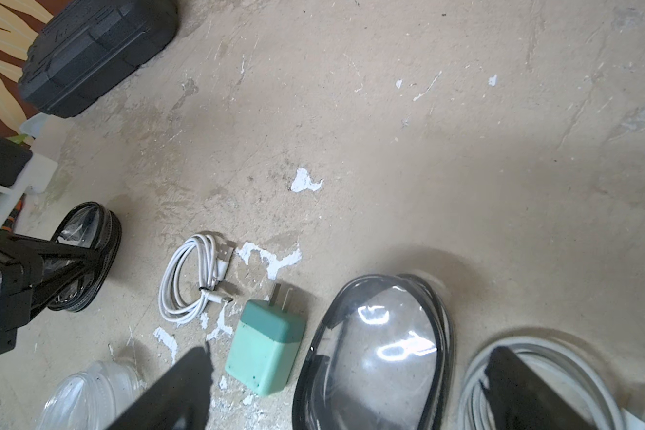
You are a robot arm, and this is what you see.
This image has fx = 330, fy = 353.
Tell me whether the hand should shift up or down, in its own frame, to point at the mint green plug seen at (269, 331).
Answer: For pointing at the mint green plug seen at (269, 331), the required vertical shift in the end effector's frame is down.
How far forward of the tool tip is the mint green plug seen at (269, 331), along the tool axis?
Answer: The mint green plug seen at (269, 331): 3.6 inches.
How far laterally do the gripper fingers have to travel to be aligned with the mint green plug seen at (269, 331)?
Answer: Roughly 2.1 inches left for the mint green plug seen at (269, 331).
